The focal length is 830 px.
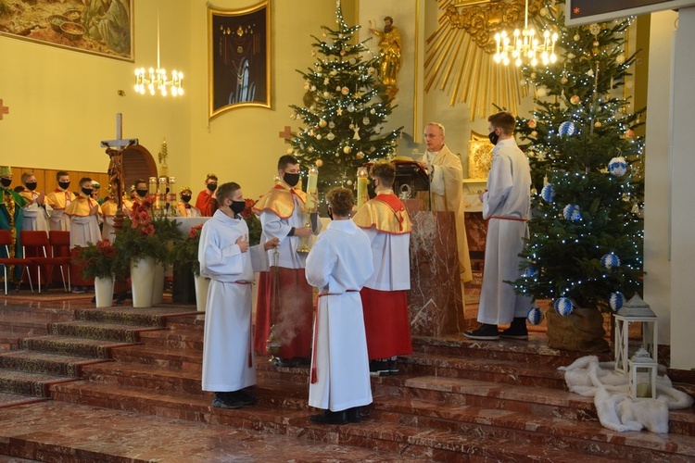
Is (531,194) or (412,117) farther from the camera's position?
(412,117)

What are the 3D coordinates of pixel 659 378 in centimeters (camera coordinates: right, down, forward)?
(220, 103, 582)

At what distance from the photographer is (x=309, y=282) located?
19.0 ft

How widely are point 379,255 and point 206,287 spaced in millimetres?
3414

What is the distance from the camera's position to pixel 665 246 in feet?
21.1

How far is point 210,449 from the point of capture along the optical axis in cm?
575

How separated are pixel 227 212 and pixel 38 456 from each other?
2.23m

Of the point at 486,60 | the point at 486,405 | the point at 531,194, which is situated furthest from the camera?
the point at 486,60

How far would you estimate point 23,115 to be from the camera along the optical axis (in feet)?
51.0

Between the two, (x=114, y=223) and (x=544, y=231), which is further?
(x=114, y=223)

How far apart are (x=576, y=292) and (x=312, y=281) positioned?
2279mm

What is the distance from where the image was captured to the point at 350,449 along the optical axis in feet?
18.8

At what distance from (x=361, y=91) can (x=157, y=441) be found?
8766 mm

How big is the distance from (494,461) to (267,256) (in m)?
2.42

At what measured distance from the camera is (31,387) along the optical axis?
769cm

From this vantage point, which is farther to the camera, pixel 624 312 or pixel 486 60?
pixel 486 60

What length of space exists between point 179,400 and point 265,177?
37.0 feet

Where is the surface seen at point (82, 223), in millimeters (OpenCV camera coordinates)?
(-4172, -124, 12984)

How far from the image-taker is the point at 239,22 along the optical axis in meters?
18.1

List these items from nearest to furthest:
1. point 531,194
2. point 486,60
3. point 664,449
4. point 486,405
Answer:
point 664,449 → point 486,405 → point 531,194 → point 486,60

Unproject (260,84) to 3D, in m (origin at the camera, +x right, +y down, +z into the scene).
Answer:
(-1.86, -3.16, 17.78)

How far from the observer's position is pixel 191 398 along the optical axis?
697 centimetres

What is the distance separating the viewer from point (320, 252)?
5641 millimetres
